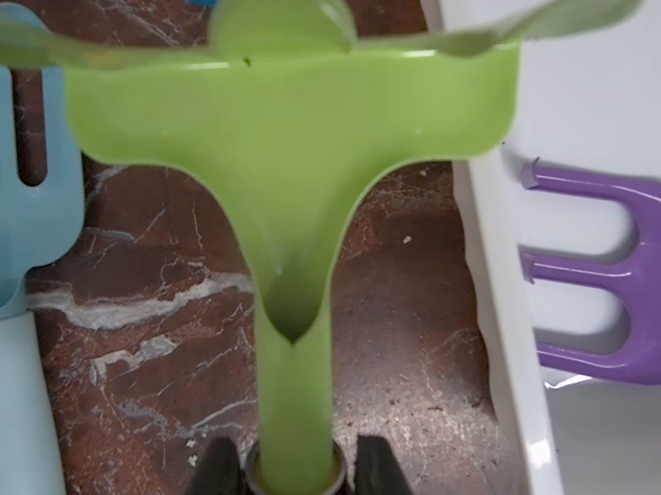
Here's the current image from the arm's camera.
Tell me the distance between the point at (169, 127) and the green hand rake at (286, 113).
Options: 1.8 centimetres | 3.2 centimetres
1.8 centimetres
Would the green hand rake at (286, 113) be farther from the viewpoint than the point at (495, 459)?
Options: No | Yes
No
Distance of the point at (246, 402) from camera < 10 centimetres?
Options: Yes | No
No
Is the point at (178, 35) at less than 41 centimetres from the camera?
Options: No | Yes
Yes
Has the point at (592, 223) got more than 23 centimetres of space between it and the camera?
Options: Yes | No
No
Compare the depth of the point at (166, 193) and the point at (169, 127); which is closer to the camera?
Options: the point at (169, 127) | the point at (166, 193)
the point at (169, 127)
How far does the point at (612, 480) sit from the point at (246, 402)?
Options: 13.3 centimetres | 28.4 centimetres | 60.4 centimetres
13.3 centimetres
